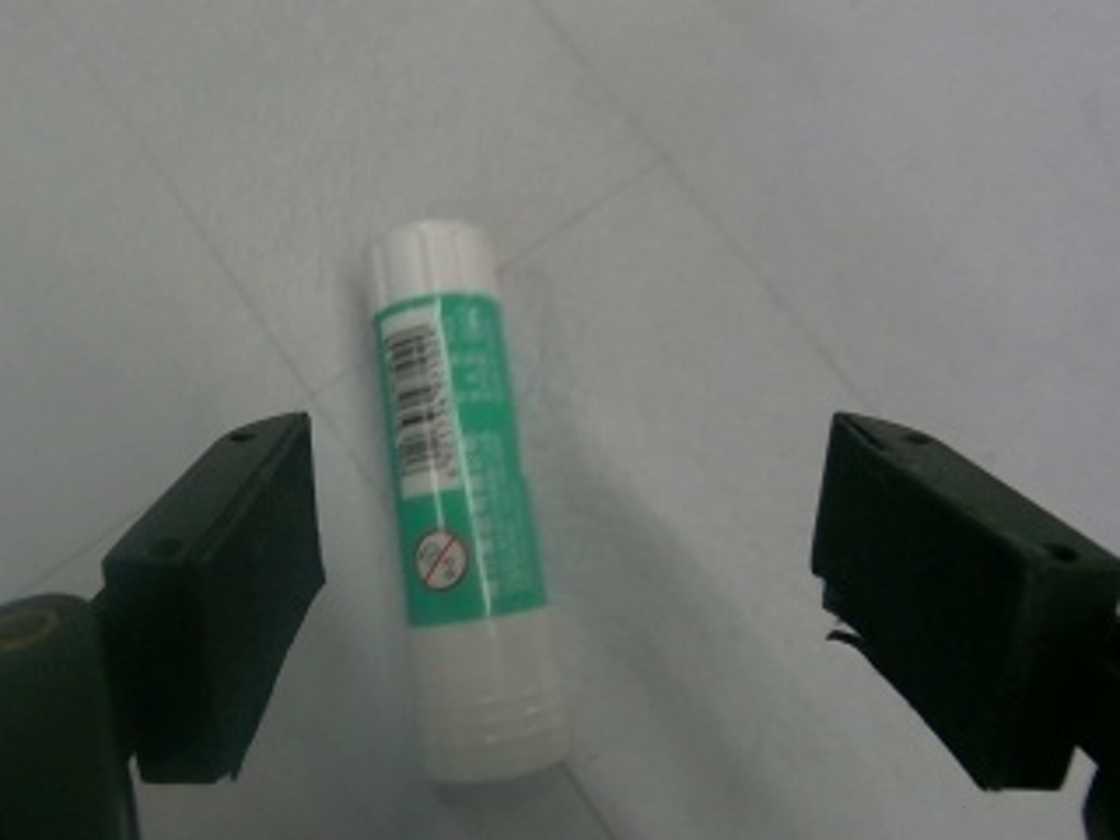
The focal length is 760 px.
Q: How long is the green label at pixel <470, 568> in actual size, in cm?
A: 5.6
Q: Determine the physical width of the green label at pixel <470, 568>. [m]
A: 0.022
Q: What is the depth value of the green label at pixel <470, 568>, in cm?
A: 13.0
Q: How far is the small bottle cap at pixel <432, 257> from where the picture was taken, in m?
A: 0.138
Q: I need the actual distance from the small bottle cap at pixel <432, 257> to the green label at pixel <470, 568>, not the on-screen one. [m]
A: 0.056
